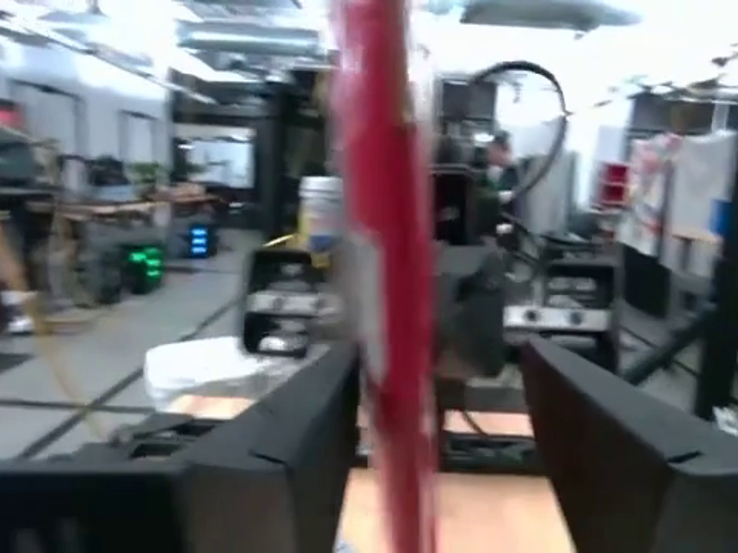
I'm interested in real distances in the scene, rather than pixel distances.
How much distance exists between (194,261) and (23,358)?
251.2cm

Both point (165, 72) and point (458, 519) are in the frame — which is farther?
point (165, 72)

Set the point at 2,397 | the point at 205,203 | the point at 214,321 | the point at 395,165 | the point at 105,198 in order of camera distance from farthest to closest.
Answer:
the point at 205,203, the point at 105,198, the point at 214,321, the point at 2,397, the point at 395,165

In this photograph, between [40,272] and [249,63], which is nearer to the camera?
[40,272]

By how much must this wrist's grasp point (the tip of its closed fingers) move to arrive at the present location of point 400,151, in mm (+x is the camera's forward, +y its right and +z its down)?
(-22, -11, -42)

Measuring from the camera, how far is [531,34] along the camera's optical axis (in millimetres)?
4296

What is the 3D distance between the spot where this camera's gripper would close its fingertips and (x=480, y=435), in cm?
61.2

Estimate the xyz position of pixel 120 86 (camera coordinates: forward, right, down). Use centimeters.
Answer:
(499.1, -242.3, -185.6)

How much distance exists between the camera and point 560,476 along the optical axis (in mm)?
85

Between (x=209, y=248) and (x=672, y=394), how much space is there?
4582 millimetres

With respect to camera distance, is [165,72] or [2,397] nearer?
[2,397]

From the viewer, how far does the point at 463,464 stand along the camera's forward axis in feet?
2.04

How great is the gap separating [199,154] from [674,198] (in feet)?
14.47

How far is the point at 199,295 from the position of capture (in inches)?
185.73

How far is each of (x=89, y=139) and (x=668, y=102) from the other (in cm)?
554.2

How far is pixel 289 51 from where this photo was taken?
5.04m

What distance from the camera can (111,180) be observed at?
186.11 inches

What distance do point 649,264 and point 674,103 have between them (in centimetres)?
198.9

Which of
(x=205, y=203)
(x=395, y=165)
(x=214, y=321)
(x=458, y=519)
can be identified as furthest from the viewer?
(x=205, y=203)

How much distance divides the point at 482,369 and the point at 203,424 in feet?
1.85

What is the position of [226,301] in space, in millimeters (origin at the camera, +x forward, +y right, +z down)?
(4600, -1287, 233)

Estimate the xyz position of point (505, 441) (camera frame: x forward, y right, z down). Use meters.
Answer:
(0.659, 0.184, 0.223)

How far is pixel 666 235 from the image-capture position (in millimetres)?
3496

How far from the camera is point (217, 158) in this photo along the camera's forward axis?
531.0 centimetres

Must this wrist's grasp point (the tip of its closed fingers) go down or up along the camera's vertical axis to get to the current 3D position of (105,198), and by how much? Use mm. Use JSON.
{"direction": "up", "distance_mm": 722}

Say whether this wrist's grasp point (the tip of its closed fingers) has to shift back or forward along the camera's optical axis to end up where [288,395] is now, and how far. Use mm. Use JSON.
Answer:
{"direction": "back", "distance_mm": 29}

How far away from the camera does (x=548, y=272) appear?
0.814 feet
